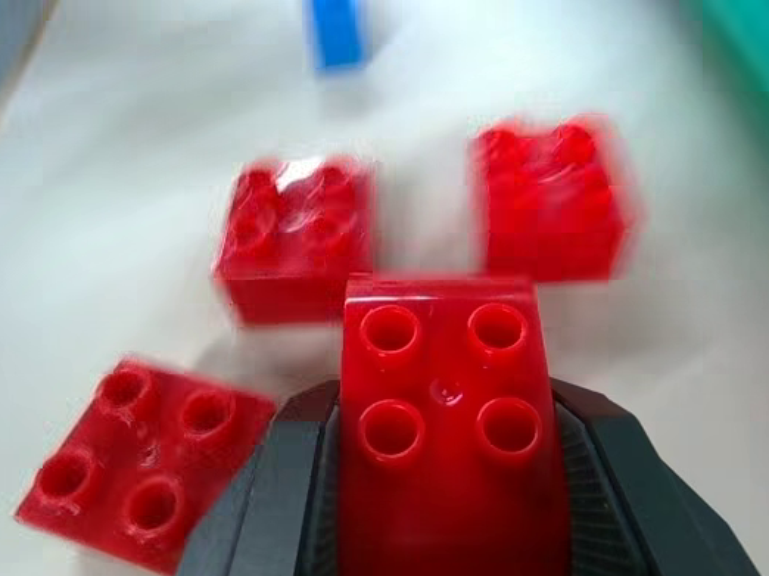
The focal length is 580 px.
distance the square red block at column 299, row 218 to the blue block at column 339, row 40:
3.9in.
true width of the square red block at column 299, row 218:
1.3in.
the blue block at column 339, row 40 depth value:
7.8in.
